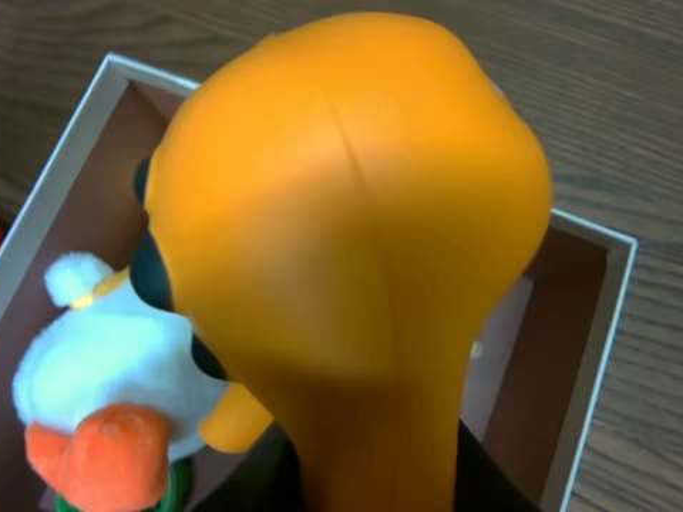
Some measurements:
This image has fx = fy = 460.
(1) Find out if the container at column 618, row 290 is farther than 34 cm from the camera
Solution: Nope.
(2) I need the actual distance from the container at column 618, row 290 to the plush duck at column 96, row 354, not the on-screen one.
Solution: 17.4 cm.
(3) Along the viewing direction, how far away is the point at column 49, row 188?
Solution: 16.2 cm.
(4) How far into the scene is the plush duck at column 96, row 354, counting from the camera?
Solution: 16.3 cm.
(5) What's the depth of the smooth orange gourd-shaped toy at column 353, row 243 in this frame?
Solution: 6.0 cm.
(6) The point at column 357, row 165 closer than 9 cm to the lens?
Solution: Yep.
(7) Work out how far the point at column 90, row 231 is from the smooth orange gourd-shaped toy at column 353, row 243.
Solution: 16.2 cm.
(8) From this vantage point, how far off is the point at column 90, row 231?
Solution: 18.6 cm.
